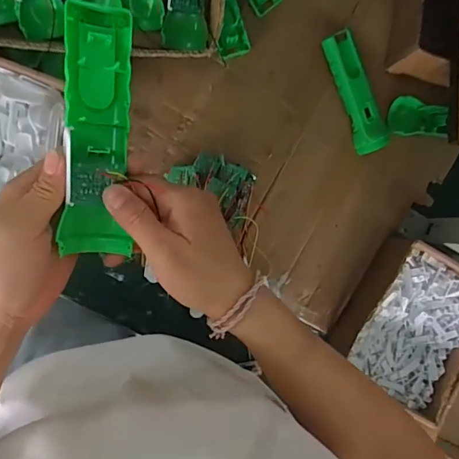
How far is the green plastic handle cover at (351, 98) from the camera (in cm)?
59.2
